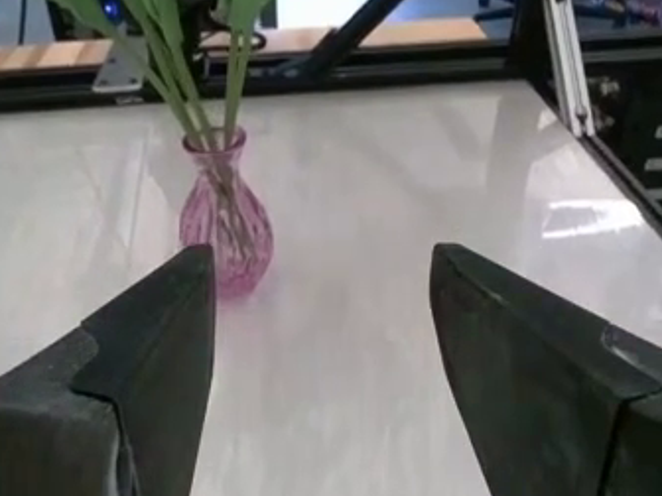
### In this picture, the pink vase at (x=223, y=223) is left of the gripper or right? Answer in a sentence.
From the hand's current position, the pink vase at (x=223, y=223) is to the left.

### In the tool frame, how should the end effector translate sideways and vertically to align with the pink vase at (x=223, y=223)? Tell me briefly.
It's 36 millimeters to the left and 111 millimeters down.

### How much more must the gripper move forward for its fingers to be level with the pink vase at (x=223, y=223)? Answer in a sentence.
Moving straight along its axis, the tool tip reaches the level of the pink vase at (x=223, y=223) after 257 millimeters.

